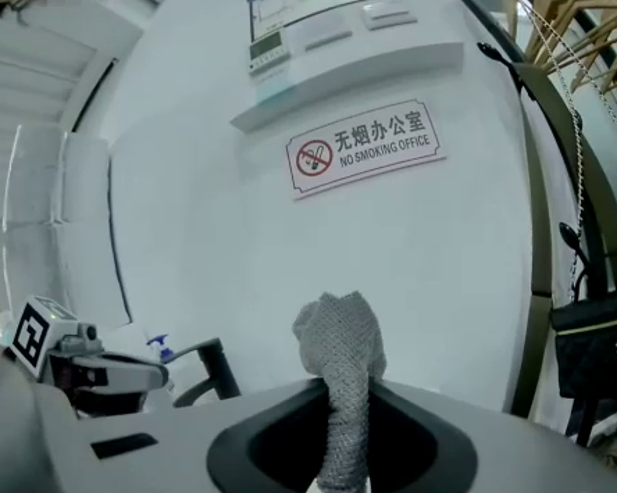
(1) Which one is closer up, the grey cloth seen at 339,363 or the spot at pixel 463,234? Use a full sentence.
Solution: Measured from the camera, the closer of the grey cloth seen at 339,363 and the spot at pixel 463,234 is the grey cloth seen at 339,363.
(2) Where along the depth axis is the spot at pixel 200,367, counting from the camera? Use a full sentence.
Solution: The spot at pixel 200,367 has a depth from the camera of 36.6 cm.
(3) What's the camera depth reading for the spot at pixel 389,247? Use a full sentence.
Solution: The camera is separated from the spot at pixel 389,247 by 30.1 cm.
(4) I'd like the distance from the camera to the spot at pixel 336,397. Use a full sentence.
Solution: The spot at pixel 336,397 is at a depth of 7.4 cm.
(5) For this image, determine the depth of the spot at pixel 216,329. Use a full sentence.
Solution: In this image, the depth of the spot at pixel 216,329 is roughly 43.7 cm.
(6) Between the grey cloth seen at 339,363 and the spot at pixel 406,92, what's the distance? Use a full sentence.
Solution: Taking depth into account, the grey cloth seen at 339,363 and the spot at pixel 406,92 are 40.5 cm apart.
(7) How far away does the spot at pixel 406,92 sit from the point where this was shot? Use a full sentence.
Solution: The spot at pixel 406,92 is at a depth of 29.1 cm.
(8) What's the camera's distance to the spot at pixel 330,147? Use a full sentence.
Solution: The estimated depth of the spot at pixel 330,147 from the camera is 34.1 cm.
